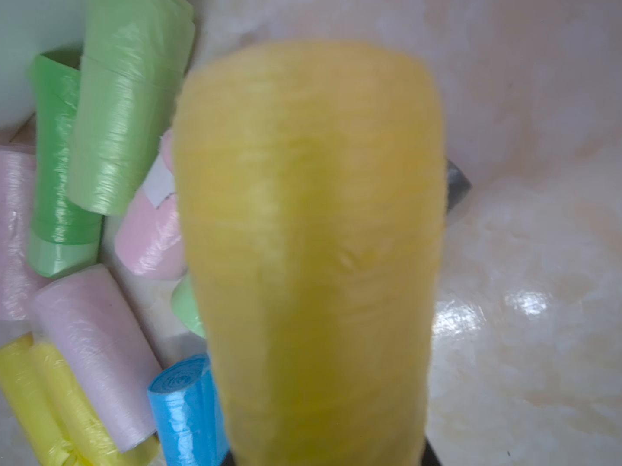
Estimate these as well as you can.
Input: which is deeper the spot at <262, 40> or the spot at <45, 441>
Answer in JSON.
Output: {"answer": "spot at <45, 441>"}
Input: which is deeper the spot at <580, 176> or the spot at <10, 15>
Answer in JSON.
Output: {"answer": "spot at <10, 15>"}
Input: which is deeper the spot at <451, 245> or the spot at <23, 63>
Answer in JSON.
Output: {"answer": "spot at <23, 63>"}
